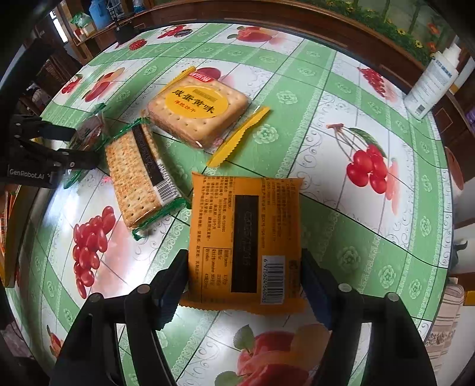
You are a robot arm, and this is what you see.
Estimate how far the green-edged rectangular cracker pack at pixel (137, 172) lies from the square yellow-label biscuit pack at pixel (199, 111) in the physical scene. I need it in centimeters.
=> Looks like 6.5 cm.
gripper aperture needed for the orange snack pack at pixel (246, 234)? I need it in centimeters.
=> Probably around 6.4 cm.
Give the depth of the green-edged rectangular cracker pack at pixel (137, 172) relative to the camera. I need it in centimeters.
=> Estimated at 11.4 cm.
